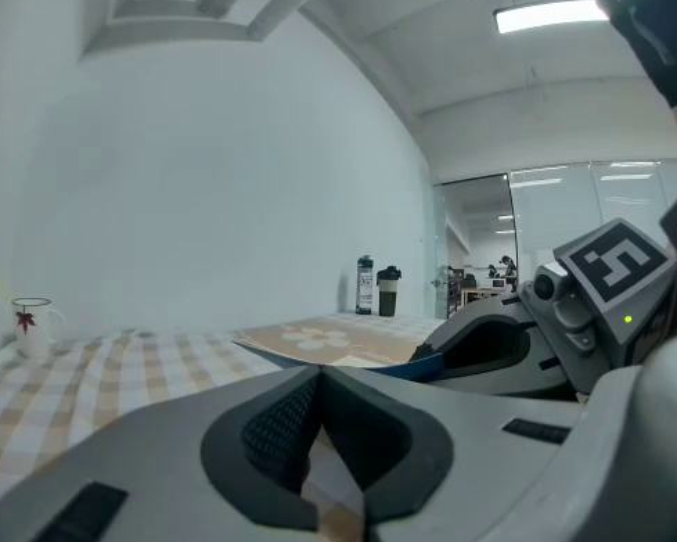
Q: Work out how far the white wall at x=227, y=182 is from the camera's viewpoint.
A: Approximately 526 millimeters
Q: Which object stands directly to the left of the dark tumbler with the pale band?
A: A bottle with a printed label.
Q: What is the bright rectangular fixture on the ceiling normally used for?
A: It is normally used to illuminate the room.
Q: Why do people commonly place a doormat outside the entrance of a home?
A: It allows people to wipe dirt and moisture from their shoes before entering.
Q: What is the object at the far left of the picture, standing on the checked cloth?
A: It is a white mug with a red leaf design.
